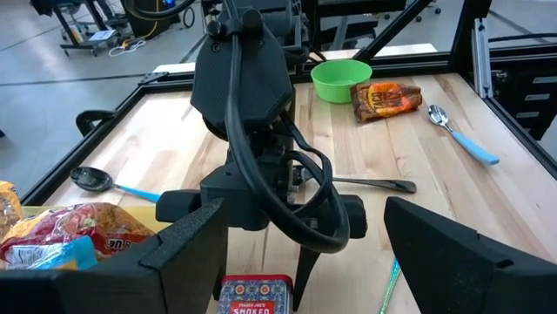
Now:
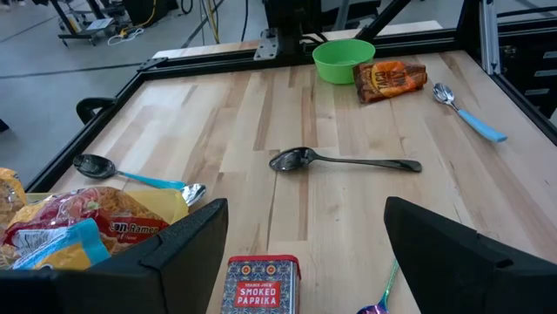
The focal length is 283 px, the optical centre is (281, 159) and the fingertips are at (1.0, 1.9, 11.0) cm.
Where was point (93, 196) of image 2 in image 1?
[90, 213]
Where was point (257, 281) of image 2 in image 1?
[250, 301]
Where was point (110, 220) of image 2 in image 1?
[106, 237]
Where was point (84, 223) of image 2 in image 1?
[80, 241]
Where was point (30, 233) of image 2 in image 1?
[25, 249]
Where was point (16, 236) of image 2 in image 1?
[9, 252]
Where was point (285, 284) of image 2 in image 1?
[278, 305]
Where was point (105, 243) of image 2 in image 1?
[100, 260]
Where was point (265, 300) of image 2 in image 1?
out of view
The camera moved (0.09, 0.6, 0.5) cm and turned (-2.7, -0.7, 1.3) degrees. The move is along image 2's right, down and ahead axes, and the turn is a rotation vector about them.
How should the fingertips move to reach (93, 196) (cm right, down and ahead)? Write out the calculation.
In image 1: (90, 213)
Lens distortion: small
With the camera's turn undone = (90, 213) rotated by (2.7, 0.7, -1.3) degrees = (98, 203)
Shift in y = 203 - 196 = 7 px, too small to triangulate
Depth ≈ 24.4 cm
Right of the camera ≈ -16.4 cm
Down from the camera ≈ 3.2 cm
Offset = (right, down, depth) - fingertips = (-16.4, 3.2, 24.4) - (1.0, 1.9, 11.0) = (-17.4, 1.3, 13.4) cm
Would the fingertips close on that exact spot? no
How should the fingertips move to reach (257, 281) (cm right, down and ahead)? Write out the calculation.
In image 1: (250, 301)
Lens distortion: small
With the camera's turn undone = (250, 301) rotated by (2.7, 0.7, -1.3) degrees = (257, 285)
Shift in y = 285 - 281 = 4 px, too small to triangulate
Depth ≈ 23.7 cm
Right of the camera = (x - centre x) × depth / focal length = (257 - 281) × 23.7 / 283 = -2.0 cm
Down from the camera = (y - centre y) × depth / focal length = (281 - 159) × 23.7 / 283 = 10.2 cm
Offset = (right, down, depth) - fingertips = (-2.0, 10.2, 23.7) - (1.0, 1.9, 11.0) = (-3.0, 8.3, 12.7) cm
Would the fingertips close on that exact spot? no
